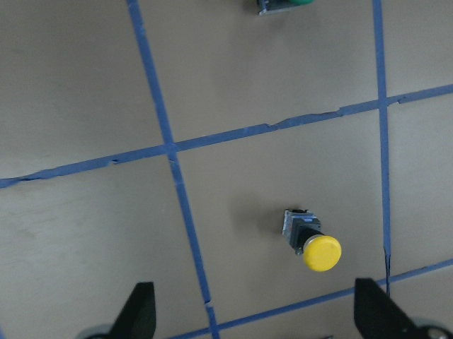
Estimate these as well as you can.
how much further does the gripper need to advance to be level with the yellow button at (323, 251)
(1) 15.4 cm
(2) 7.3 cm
(1) 15.4 cm
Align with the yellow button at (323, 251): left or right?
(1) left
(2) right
(2) right
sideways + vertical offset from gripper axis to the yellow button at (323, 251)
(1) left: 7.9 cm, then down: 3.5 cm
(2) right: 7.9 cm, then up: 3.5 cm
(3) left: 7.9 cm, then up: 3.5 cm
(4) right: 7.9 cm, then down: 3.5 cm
(4) right: 7.9 cm, then down: 3.5 cm
